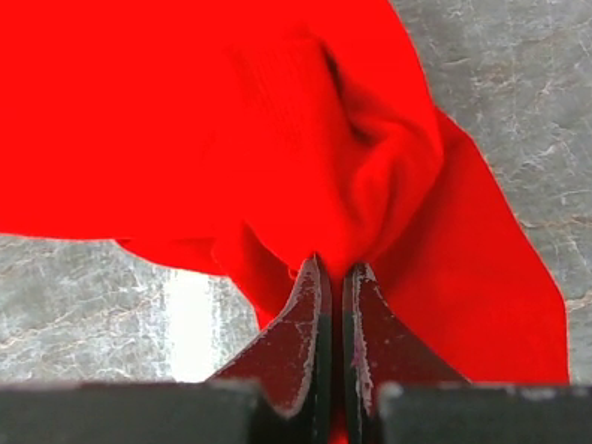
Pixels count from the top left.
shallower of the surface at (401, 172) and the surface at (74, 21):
the surface at (401, 172)
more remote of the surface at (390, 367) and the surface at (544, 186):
the surface at (544, 186)
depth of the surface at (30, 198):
0.266 m
